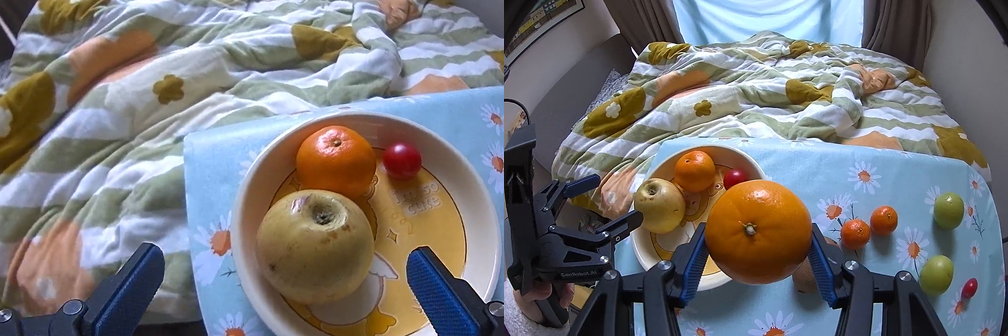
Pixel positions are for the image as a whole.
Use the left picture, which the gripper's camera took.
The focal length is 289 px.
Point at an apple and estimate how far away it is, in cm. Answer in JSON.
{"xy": [314, 245], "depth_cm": 14.1}
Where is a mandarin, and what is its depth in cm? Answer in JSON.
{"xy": [335, 161], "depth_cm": 19.3}
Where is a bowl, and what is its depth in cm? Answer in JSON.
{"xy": [483, 201], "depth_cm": 19.1}
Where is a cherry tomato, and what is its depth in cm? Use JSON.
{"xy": [401, 161], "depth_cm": 21.9}
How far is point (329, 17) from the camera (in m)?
0.752
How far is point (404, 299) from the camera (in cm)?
17.7
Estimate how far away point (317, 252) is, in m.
0.140
